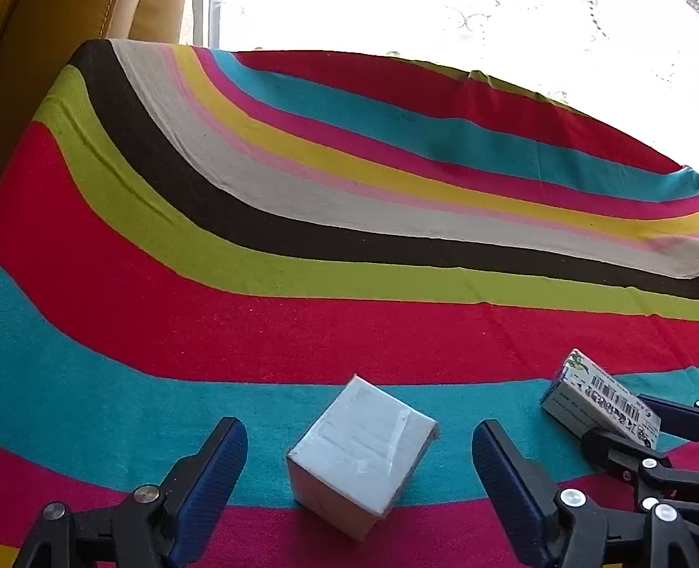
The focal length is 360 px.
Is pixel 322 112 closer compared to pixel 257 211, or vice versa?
pixel 257 211

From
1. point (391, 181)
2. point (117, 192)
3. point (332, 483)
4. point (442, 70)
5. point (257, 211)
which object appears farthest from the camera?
point (442, 70)

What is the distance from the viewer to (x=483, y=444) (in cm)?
9.9

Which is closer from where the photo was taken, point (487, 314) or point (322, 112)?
point (487, 314)

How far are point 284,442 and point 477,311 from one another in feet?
0.49

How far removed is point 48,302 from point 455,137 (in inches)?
17.63

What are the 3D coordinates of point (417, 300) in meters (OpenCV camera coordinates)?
(0.044, 0.010, 0.231)

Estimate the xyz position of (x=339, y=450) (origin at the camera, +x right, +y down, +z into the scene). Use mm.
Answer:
(-3, 50, 99)

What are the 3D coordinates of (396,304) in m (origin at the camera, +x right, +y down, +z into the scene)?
(0.029, 0.013, 0.225)

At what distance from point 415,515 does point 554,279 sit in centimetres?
23.4

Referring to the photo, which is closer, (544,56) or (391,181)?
(391,181)

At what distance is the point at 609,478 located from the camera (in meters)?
0.13

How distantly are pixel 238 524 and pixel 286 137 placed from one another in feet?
1.12

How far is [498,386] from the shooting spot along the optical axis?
0.583 feet

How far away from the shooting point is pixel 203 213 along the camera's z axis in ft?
0.78

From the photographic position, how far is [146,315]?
176 millimetres

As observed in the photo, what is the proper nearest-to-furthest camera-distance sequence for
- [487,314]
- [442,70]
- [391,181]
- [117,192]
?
[117,192], [487,314], [391,181], [442,70]

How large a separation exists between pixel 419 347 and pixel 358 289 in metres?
0.06

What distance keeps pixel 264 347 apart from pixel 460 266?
0.16 m

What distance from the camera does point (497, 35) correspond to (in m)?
0.41

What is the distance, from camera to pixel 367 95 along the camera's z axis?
0.41 metres

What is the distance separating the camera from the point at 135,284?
177mm

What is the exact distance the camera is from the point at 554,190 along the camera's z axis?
432 mm
